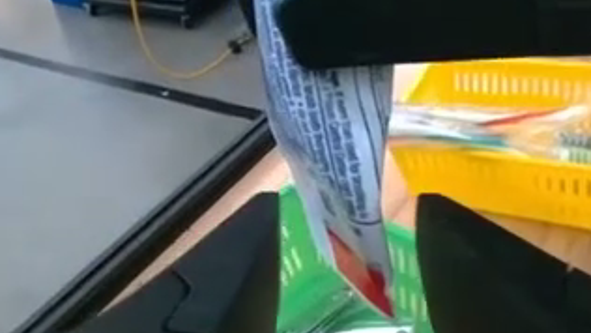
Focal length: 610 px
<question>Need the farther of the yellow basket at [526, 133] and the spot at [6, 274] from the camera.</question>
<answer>The spot at [6, 274]</answer>
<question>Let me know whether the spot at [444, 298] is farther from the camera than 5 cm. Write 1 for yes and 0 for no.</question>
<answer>1</answer>
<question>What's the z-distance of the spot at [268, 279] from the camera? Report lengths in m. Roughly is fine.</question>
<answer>0.09 m</answer>
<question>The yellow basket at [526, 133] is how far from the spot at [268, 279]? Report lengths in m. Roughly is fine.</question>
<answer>0.31 m</answer>
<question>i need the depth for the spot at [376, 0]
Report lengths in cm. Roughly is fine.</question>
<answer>9 cm</answer>
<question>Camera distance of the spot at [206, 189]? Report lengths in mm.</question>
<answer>459 mm</answer>
